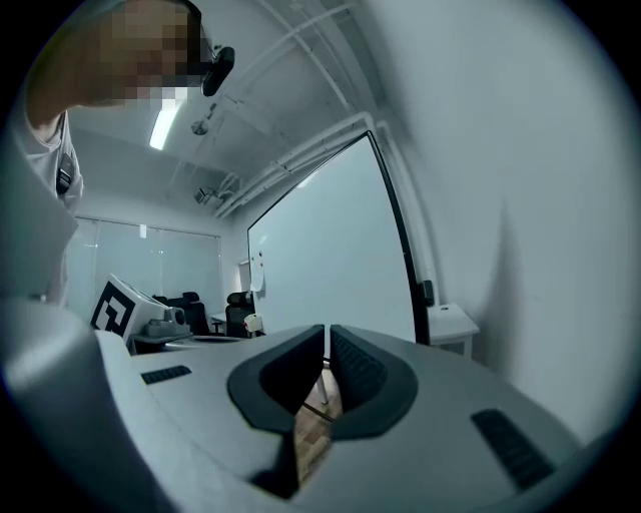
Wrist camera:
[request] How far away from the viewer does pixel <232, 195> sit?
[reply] 111.9 inches.
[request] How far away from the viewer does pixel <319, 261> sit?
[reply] 28.5 inches.
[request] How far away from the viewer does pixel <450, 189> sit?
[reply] 48.8 inches.
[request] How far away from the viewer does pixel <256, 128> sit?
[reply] 80.7 inches.
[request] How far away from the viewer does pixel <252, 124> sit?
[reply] 77.6 inches.
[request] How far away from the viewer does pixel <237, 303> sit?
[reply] 69.6 inches.
